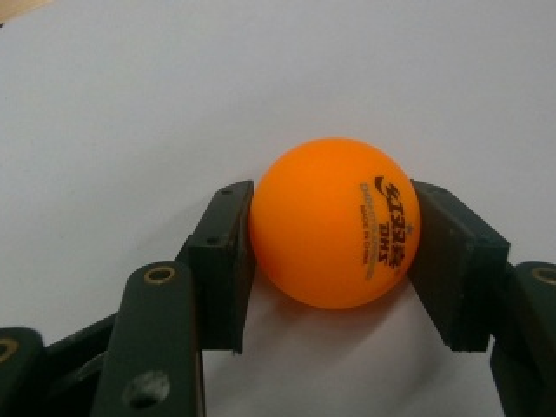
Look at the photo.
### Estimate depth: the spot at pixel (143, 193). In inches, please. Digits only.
4.8

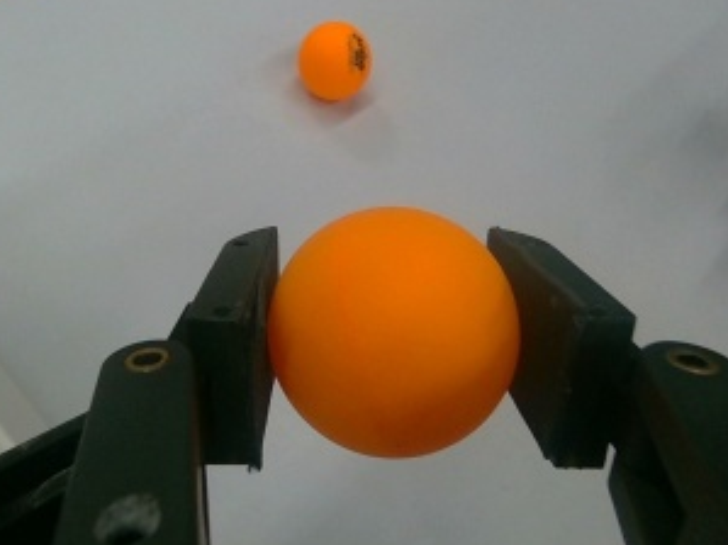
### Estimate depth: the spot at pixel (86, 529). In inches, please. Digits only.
1.8

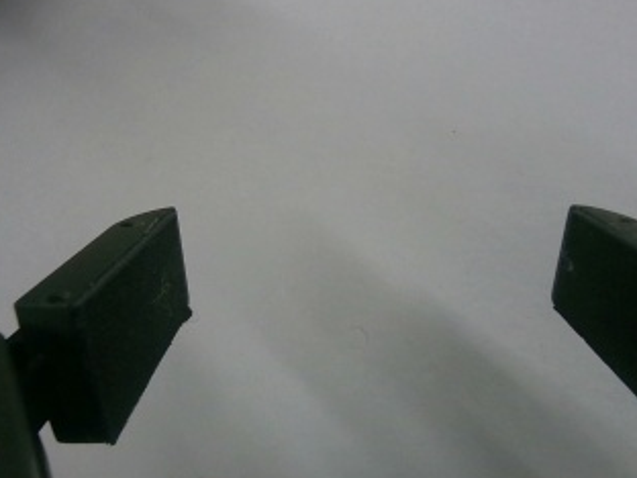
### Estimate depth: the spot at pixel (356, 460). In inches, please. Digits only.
4.8

